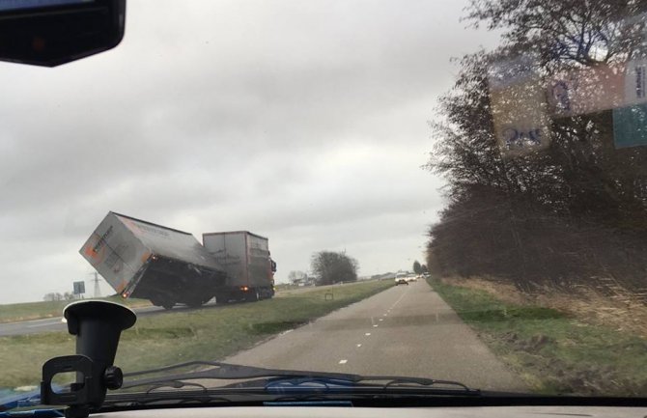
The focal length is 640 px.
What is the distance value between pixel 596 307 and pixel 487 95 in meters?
4.75

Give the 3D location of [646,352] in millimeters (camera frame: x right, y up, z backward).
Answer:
(4055, -1806, -8023)

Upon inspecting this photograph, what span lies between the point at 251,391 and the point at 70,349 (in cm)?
944

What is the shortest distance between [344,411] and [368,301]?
25358mm

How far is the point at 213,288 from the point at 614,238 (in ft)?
44.4

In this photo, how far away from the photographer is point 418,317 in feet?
56.9

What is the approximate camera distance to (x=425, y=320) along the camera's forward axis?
16234 mm

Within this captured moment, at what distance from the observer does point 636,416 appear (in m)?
3.72

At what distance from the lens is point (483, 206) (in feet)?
53.7

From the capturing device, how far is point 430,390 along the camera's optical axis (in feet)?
14.9

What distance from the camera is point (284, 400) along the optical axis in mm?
4531

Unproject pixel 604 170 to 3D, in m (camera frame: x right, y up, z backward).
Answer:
(5.61, 0.77, -12.74)

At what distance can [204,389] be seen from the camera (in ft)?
15.8

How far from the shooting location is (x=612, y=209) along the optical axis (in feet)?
45.1

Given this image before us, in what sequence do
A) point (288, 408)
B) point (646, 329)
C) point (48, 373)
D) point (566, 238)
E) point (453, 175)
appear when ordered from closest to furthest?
point (48, 373), point (288, 408), point (646, 329), point (453, 175), point (566, 238)

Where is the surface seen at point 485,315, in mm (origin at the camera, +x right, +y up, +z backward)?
(3727, -2448, -14727)

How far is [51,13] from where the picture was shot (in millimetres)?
2939

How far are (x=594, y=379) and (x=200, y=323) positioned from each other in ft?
38.7

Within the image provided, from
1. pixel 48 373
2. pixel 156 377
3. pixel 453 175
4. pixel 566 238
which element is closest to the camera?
pixel 48 373

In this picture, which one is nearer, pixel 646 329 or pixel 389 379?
pixel 389 379

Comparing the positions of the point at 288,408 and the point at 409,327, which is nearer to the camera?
the point at 288,408

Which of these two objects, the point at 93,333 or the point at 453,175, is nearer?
the point at 93,333

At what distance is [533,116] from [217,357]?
723 centimetres
